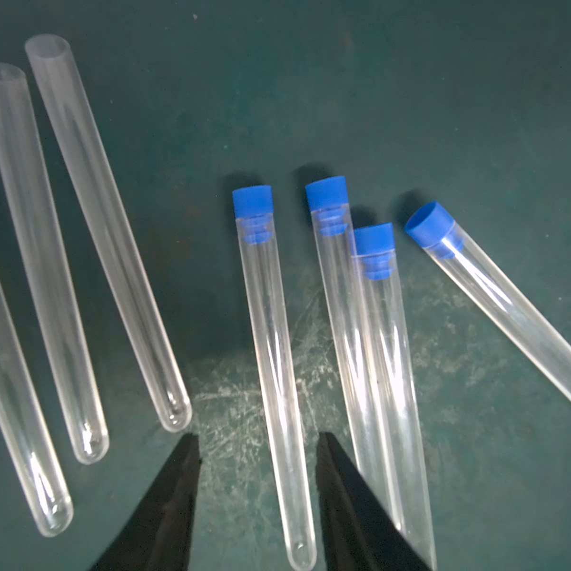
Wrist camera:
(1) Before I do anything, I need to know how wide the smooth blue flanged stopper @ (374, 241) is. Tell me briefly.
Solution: Maybe 1.4 cm.
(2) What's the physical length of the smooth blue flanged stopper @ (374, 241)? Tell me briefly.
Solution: around 2.2 cm
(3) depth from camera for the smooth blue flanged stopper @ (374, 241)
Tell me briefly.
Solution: Roughly 12.7 cm from the viewpoint.
